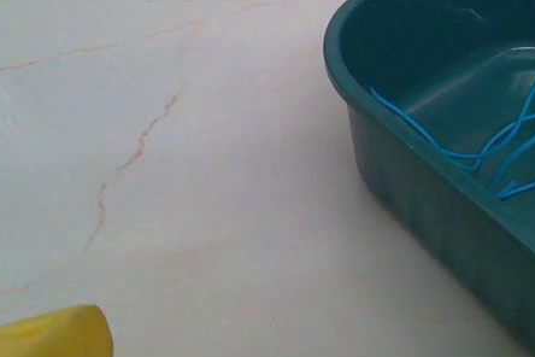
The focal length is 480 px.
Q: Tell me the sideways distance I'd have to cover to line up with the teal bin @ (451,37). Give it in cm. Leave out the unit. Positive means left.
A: -5
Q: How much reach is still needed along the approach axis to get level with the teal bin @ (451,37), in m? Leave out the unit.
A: 0.15
